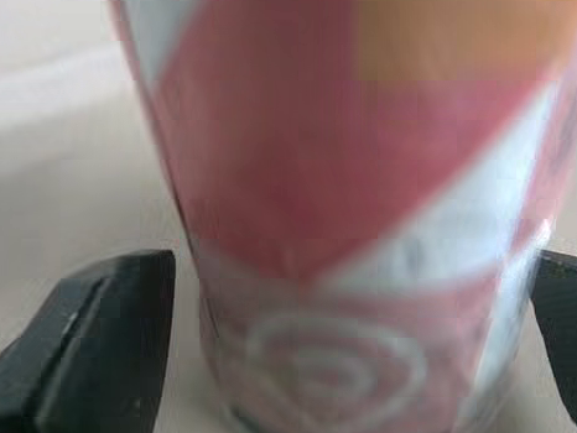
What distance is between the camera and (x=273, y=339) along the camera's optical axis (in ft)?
0.241

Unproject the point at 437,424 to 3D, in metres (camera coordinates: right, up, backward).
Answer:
(0.024, -0.034, -0.077)

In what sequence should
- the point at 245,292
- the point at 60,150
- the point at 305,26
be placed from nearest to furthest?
the point at 305,26
the point at 245,292
the point at 60,150

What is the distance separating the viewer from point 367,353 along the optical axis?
6.9cm

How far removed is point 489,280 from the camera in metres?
0.065

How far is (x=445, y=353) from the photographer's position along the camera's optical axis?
70 millimetres

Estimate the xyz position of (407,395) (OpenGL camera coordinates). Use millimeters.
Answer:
(18, -27, -73)

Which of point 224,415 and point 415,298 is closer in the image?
point 415,298

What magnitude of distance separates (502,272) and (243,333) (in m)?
0.039

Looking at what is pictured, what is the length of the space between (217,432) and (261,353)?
0.077ft

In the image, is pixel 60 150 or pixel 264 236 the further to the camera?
pixel 60 150

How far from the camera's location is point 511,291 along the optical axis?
0.075 meters

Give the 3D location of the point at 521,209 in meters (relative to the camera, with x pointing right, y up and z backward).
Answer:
(0.032, 0.001, -0.065)

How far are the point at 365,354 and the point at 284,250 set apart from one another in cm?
2.1

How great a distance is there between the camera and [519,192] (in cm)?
6.7

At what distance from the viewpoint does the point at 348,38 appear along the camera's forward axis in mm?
52

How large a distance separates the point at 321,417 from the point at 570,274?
0.048m

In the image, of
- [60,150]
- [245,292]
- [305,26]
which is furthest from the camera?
[60,150]

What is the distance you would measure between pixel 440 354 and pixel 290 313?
23 millimetres

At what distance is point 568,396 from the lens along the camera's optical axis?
0.078m

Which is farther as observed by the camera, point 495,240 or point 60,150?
point 60,150

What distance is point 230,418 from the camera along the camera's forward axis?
0.292 ft
